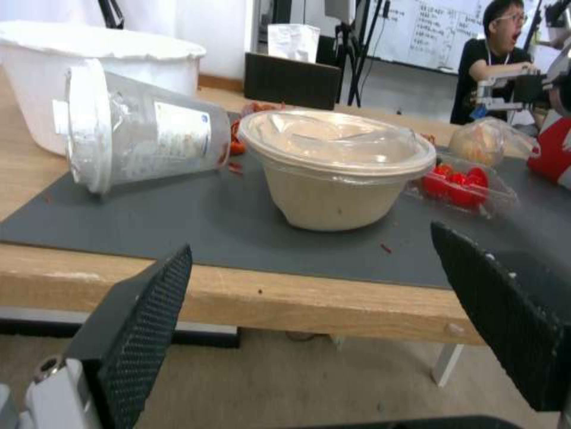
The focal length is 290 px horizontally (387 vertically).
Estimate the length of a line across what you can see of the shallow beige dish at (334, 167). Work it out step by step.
True size ~ 13.2 cm
Edges: (328, 230), (340, 114)
Apparent size = sqrt((340 - 328)**2 + (230 - 114)**2) = 117 px
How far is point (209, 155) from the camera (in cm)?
32.4
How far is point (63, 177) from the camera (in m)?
0.29
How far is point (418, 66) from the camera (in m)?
2.59
